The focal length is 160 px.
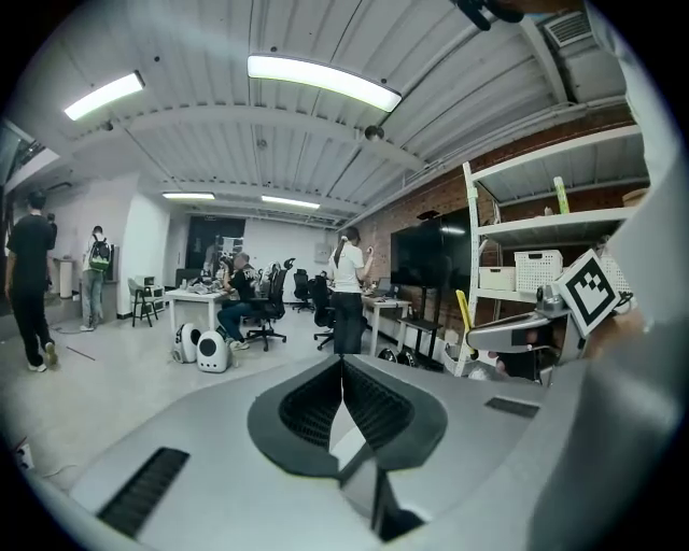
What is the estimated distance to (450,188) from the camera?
169.6 cm

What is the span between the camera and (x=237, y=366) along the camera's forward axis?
4.754ft

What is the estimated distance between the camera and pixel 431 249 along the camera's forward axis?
1546 mm

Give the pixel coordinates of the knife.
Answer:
[465, 311]

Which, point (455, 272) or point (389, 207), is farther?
point (389, 207)

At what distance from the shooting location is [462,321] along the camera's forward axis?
5.125 feet

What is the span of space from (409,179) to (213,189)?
12.708ft

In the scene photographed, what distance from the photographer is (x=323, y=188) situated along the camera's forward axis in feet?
10.756

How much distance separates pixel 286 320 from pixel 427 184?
3.675 m

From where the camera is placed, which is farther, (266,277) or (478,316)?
(266,277)

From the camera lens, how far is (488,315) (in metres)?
1.261

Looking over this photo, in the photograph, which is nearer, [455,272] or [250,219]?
[455,272]

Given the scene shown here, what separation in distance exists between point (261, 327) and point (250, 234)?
10.333ft

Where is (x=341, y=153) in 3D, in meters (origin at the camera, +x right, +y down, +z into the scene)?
(-0.013, -1.939, 2.137)

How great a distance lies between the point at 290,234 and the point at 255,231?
1066mm

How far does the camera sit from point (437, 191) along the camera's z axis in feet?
6.180

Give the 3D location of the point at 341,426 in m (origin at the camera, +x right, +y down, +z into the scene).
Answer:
(-0.006, 1.106, 0.970)

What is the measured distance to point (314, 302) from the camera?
2289 millimetres
